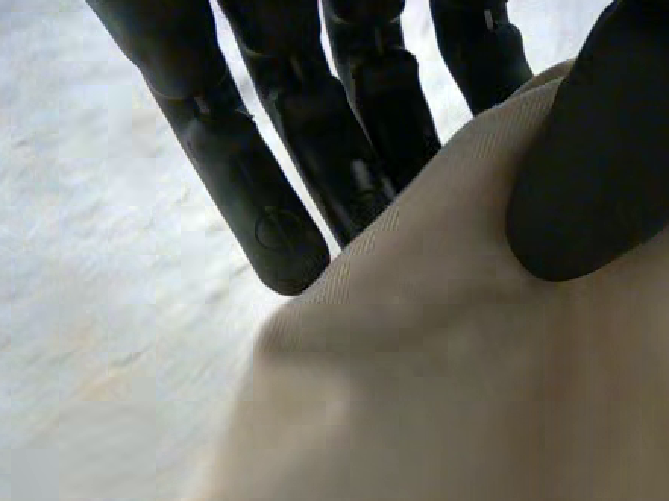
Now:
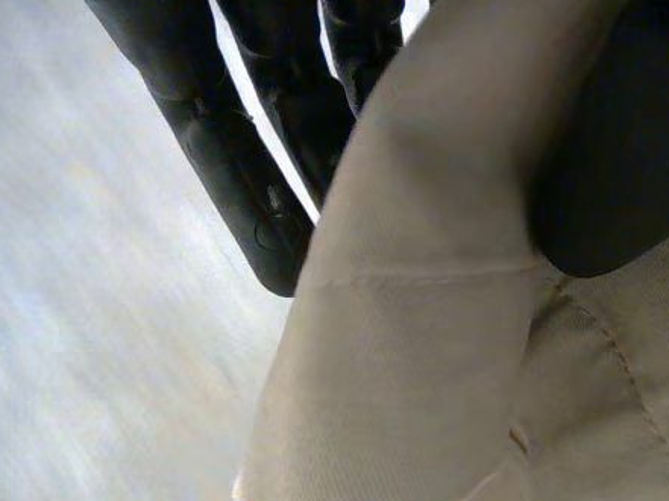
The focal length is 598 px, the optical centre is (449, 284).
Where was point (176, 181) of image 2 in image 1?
[112, 135]
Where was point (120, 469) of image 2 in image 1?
out of view
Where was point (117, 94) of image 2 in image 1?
[56, 40]
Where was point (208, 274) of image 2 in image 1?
[134, 237]
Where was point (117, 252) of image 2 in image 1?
[27, 203]
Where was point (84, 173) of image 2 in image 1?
[1, 115]
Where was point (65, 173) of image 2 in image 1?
out of view
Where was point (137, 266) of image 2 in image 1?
[48, 220]
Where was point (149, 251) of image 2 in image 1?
[66, 205]
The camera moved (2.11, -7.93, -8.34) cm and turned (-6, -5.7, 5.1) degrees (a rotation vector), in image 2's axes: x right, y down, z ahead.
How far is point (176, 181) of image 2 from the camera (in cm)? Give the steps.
Same point in image 1: (112, 135)
Lens distortion: small
Without the rotation = (112, 135) rotated by (6, 5.7, -5.1) degrees = (164, 104)
Disparity in y = 104 - 181 = -77 px
Pixels from centre = 104 - 284 = -180 px
Depth = (focal length × move down - pixels from centre × move ahead) / disparity = (598 × (-7.93) - (-180) × (-8.34)) / (-77) = (-4742.14 - 1501.2) / (-77) = -6243.34 / (-77) = 81.1 cm
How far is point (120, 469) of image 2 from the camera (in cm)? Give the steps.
Same point in image 1: out of view, so can't triangulate
Estimated depth ≈ 65.5 cm
